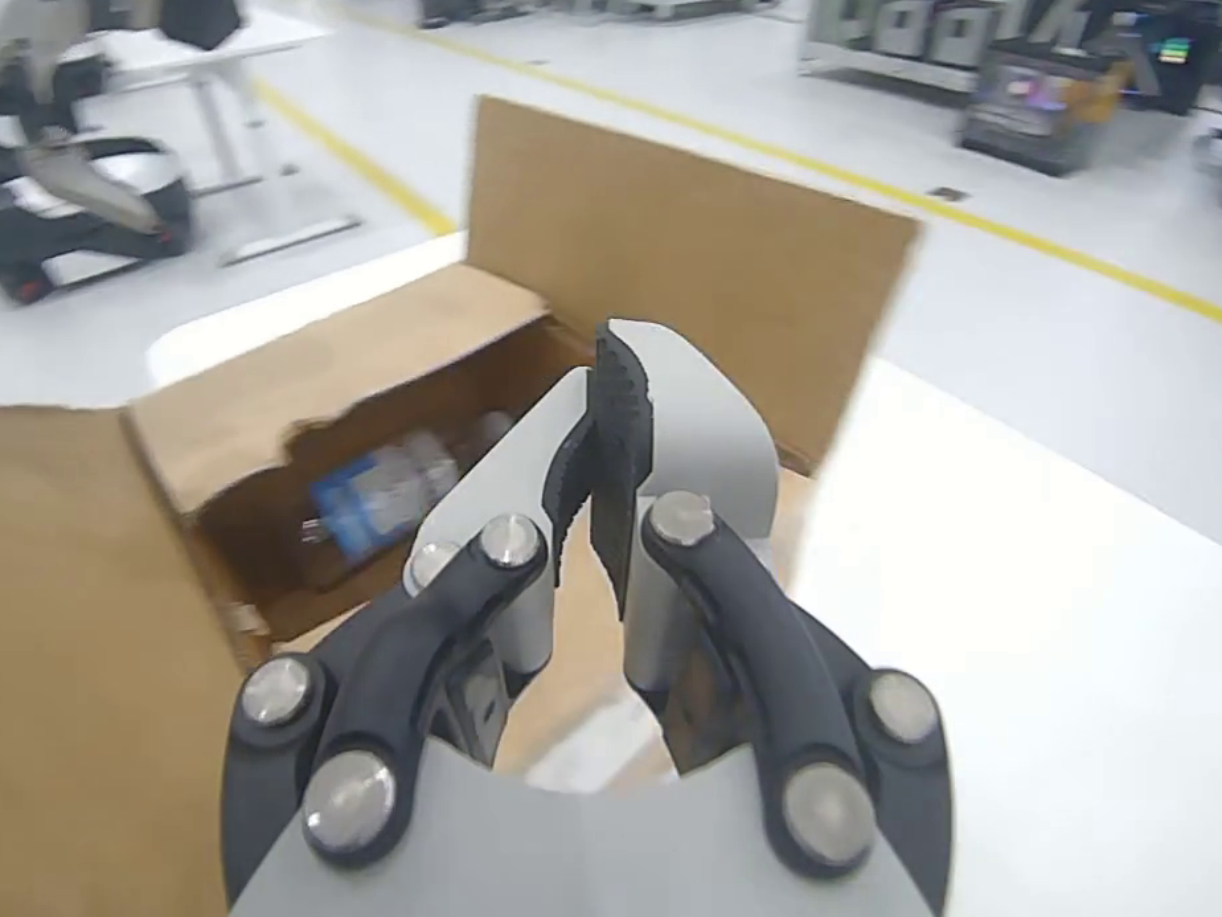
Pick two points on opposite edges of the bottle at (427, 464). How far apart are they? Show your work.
Physical span: about 17.1 cm
Opposite edges: (299, 549), (503, 414)
Span in pixels = sqrt((503 - 299)^2 + (549 - 414)^2) = 245 px
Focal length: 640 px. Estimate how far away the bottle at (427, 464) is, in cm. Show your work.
Distance = focal length * physical span / span in pixels = 640 * 17.1 / 245 = 44.7 cm
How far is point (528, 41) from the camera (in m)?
4.473
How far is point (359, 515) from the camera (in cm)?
42.8
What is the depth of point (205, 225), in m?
2.316
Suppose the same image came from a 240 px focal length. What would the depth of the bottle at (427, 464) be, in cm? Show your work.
Distance = focal length * physical span / span in pixels = 240 * 17.1 / 245 = 16.8 cm
